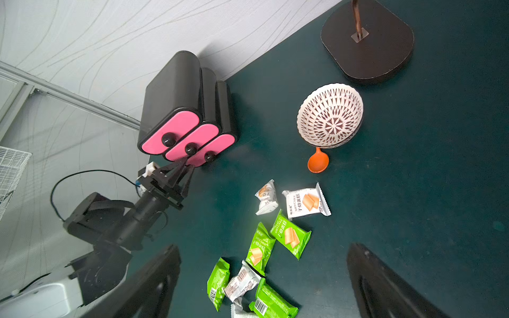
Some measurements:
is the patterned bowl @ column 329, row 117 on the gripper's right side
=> yes
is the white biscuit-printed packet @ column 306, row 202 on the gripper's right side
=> yes
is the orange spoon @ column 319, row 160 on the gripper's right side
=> yes
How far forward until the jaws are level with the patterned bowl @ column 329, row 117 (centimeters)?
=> 29.0
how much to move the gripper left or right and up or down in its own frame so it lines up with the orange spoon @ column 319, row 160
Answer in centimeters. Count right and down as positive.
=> [11.8, 7.8]
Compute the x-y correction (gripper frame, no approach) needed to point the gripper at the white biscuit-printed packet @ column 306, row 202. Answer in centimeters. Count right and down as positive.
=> [8.8, 13.4]
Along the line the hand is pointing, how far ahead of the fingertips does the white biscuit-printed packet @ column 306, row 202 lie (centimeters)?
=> 20.0
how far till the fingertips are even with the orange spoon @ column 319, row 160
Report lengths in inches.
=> 9.9
